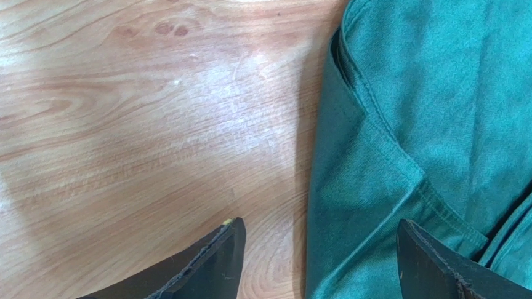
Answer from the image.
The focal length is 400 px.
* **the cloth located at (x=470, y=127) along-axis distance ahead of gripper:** 75 millimetres
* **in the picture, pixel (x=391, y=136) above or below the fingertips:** above
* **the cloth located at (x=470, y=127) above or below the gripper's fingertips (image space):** above
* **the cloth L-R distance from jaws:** 78 millimetres to the right
